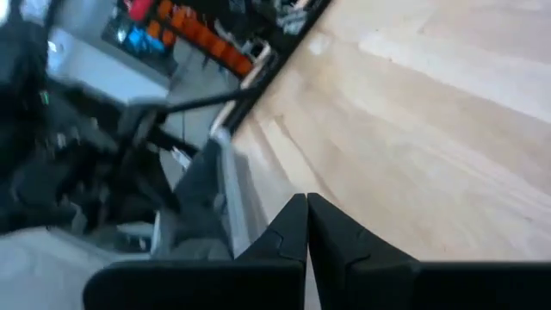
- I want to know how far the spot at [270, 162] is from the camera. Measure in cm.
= 53.3
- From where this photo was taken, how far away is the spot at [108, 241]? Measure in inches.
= 66.4
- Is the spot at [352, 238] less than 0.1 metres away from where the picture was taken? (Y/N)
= Y
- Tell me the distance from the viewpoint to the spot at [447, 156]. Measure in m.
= 0.282
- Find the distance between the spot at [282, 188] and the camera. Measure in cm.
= 46.9
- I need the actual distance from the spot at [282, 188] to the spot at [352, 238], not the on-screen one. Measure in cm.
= 40.3
